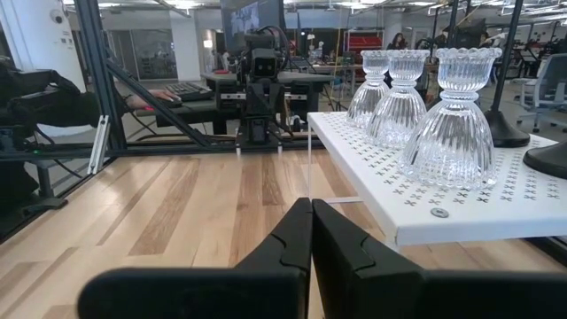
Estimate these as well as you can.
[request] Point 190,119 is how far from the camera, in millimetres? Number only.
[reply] 1005
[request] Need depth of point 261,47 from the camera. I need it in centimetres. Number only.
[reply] 59.3
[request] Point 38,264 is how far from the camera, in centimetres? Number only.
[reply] 35.5
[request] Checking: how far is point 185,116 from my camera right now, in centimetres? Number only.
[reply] 99.4
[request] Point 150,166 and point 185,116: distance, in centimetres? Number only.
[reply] 36.6
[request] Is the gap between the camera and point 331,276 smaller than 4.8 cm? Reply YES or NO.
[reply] NO.
